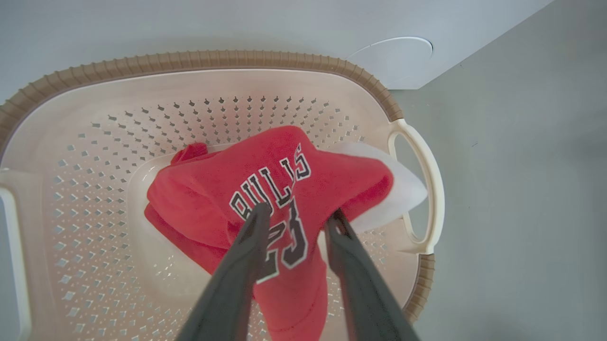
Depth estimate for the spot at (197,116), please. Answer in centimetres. 21.6 cm.
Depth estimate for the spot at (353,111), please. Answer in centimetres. 22.2 cm.
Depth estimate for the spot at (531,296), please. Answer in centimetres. 38.9 cm.
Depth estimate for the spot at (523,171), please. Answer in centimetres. 42.0 cm.
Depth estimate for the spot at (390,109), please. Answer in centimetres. 19.7 cm.
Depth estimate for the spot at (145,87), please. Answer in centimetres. 16.3 cm.
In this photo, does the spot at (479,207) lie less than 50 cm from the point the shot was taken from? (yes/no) Yes.
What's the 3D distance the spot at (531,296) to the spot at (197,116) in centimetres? 60.8 cm.
